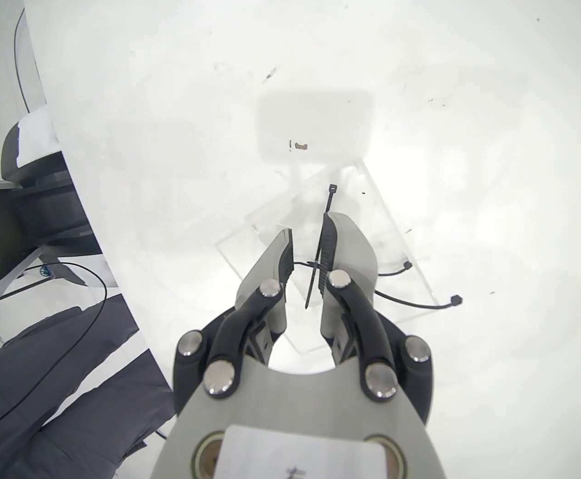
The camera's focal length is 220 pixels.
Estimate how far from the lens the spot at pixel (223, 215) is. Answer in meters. 0.162 m
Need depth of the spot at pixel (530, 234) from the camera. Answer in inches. 4.8 in
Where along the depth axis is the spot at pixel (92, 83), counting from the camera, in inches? 5.6 in
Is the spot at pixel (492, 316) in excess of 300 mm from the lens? no
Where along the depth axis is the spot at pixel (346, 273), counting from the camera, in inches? 3.5 in
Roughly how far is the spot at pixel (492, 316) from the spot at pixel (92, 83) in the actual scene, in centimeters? 33.6 cm
